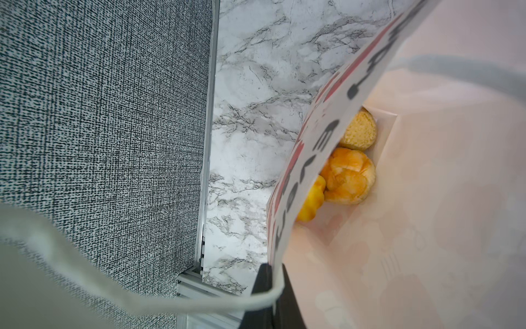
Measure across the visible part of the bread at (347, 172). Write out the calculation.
True span ≈ 5.9 cm
Endpoints: (342, 204), (352, 150)
Apparent span = √((352 - 342)² + (204 - 150)²) = 55 px
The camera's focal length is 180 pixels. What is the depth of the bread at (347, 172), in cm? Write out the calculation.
Depth = focal length × true span / apparent span = 180 × 5.9 / 55 = 19.3 cm
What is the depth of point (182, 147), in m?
0.421
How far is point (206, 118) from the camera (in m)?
0.471
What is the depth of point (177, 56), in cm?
39.2
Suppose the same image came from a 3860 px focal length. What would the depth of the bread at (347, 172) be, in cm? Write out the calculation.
Depth = focal length × true span / apparent span = 3860 × 5.9 / 55 = 414.1 cm
